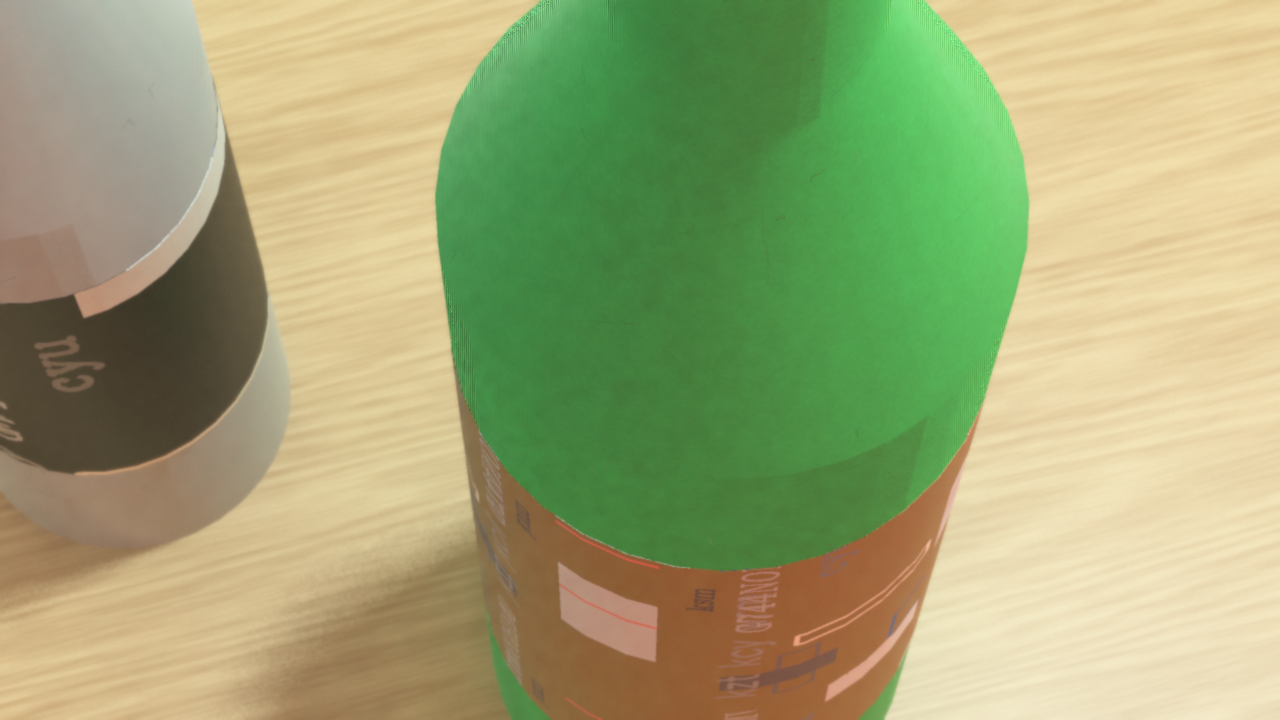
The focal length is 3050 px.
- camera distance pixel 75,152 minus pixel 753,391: 6.8 cm
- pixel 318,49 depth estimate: 60.7 cm
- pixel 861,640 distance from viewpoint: 46.3 cm
